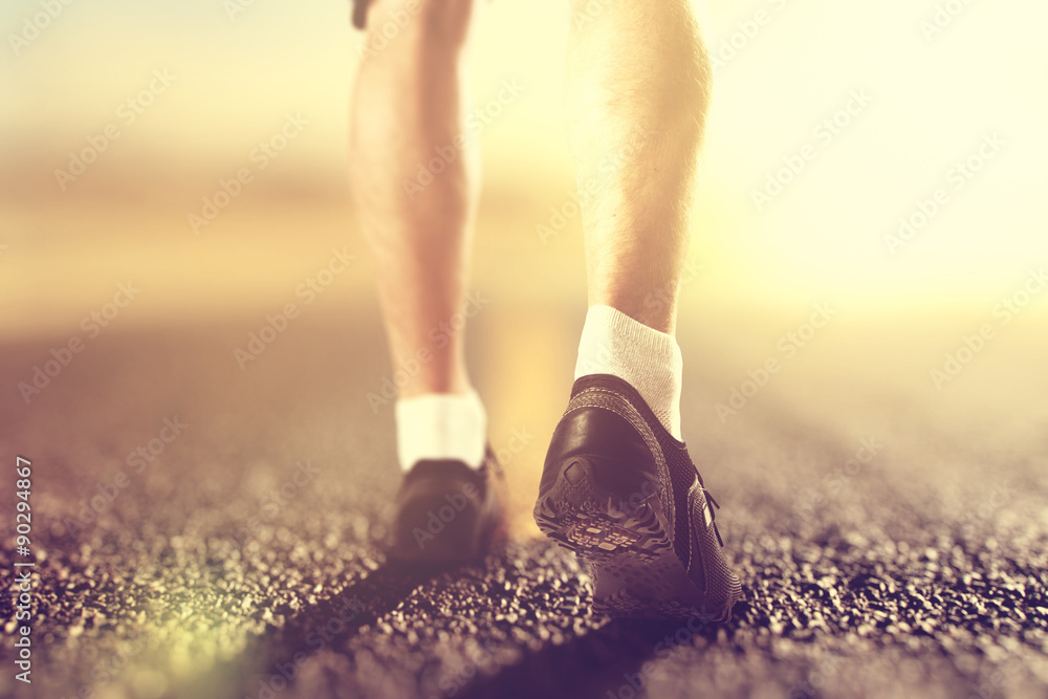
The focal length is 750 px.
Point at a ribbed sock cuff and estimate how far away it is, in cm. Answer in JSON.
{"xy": [634, 361], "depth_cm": 52.8}
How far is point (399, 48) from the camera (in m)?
0.74
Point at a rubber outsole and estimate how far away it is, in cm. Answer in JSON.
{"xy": [620, 547], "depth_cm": 48.5}
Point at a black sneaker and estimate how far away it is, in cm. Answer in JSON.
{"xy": [633, 508], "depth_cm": 46.2}
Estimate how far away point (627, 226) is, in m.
0.52
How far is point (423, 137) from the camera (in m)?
0.74
